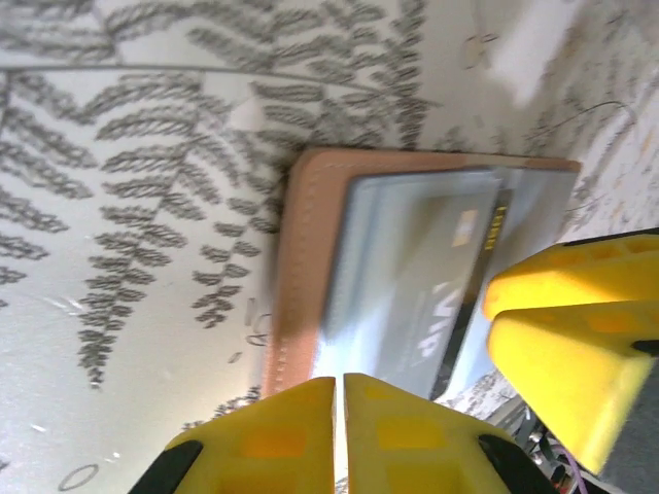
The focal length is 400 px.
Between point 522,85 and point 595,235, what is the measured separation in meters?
0.189

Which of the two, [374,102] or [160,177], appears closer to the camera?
[160,177]

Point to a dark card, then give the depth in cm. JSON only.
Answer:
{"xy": [453, 278], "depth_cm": 12.9}

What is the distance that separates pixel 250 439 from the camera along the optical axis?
0.227 feet

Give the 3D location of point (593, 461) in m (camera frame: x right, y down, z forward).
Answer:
(0.063, 0.052, 0.096)

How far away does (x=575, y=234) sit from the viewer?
0.237m

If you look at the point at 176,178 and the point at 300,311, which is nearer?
the point at 176,178

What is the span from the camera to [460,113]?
0.112 metres

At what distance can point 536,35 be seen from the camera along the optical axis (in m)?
0.123

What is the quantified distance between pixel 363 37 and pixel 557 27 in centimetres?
8.9

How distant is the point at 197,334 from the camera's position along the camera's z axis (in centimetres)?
8.2

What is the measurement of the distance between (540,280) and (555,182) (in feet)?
0.165

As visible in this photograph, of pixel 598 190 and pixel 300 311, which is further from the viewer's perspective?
pixel 598 190

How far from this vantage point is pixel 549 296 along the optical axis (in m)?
0.134

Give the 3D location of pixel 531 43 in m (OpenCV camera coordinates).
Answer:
(0.062, -0.063, 0.123)

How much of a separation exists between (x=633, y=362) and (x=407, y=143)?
71 millimetres

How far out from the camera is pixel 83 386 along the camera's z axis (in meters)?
0.070

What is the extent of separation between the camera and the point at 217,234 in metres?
0.076
